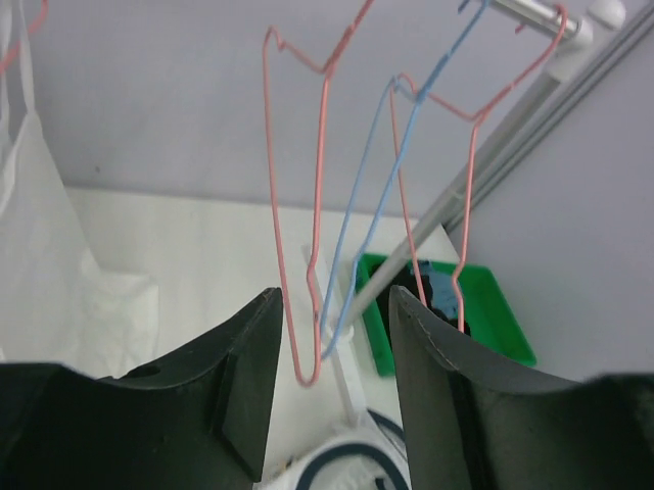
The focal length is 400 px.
The direct distance between the surface at [596, 141] and the surface at [148, 189] works out to 0.880m.
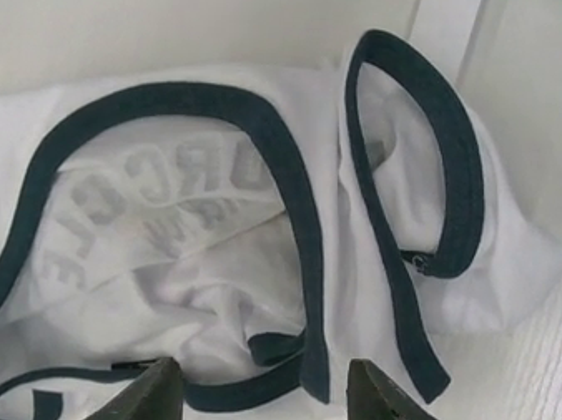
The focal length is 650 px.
The direct distance between the surface at [268, 117] and the surface at [158, 259] works out to 0.086m.
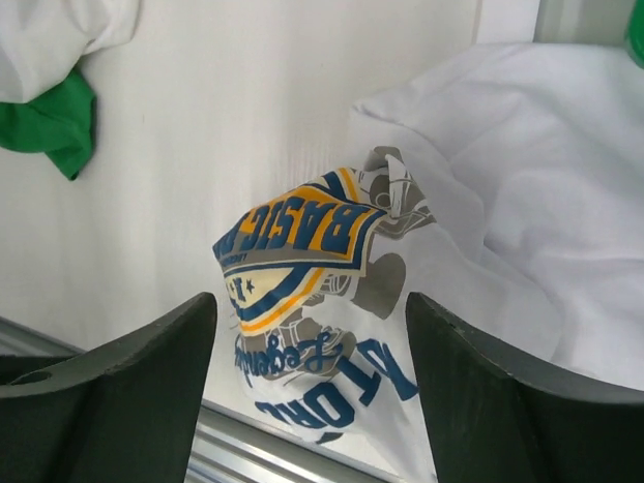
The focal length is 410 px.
The direct distance between the surface at [193, 389] and the surface at [612, 290] works out to 0.236m.
